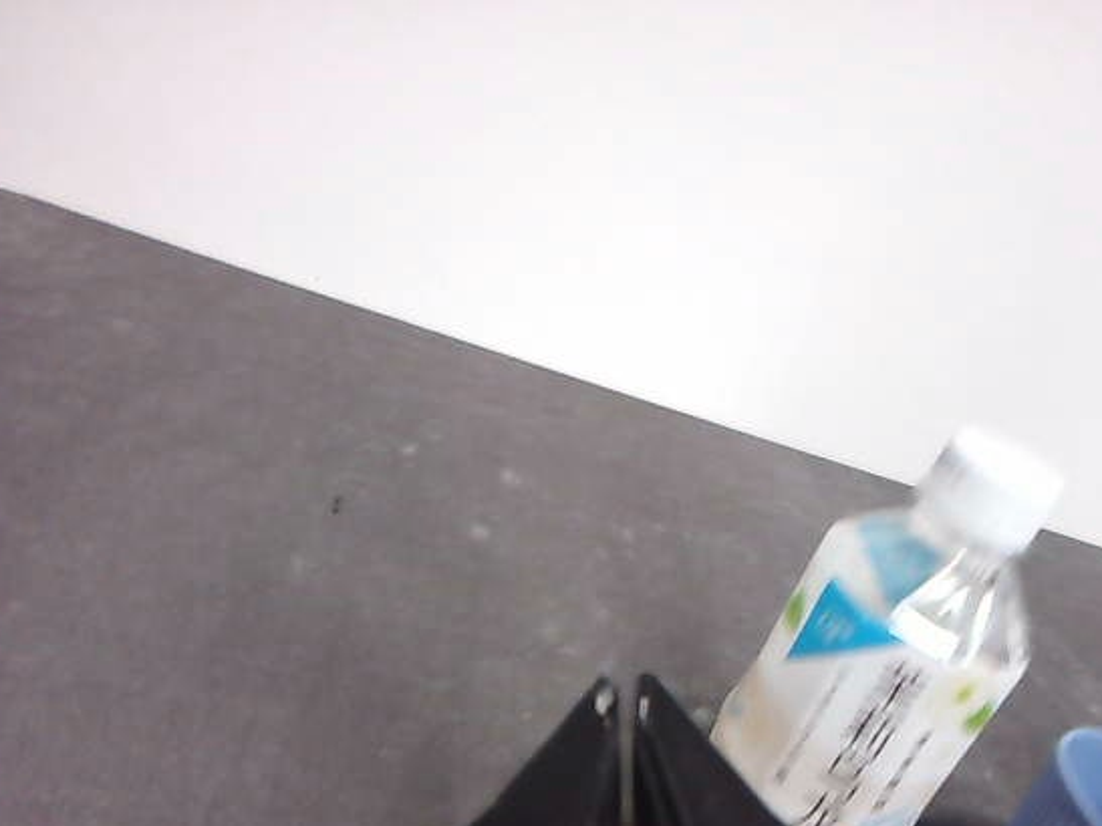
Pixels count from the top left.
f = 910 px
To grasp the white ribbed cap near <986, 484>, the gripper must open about 2.9 cm.
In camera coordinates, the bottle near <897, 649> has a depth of 22.8 cm.
